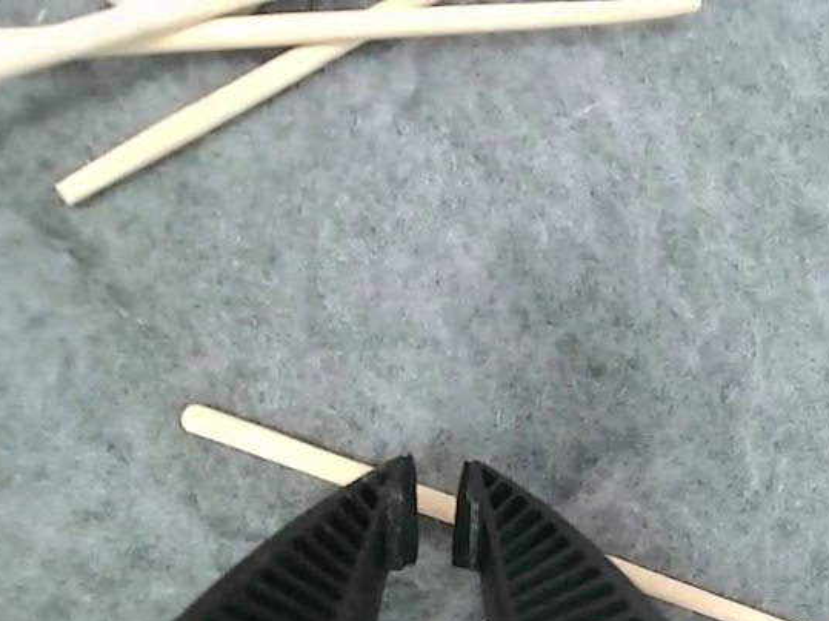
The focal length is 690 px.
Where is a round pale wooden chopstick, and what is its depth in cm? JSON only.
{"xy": [280, 73], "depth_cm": 14.7}
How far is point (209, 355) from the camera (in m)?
0.138
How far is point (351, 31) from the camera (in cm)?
15.2
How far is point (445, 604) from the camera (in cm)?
14.7
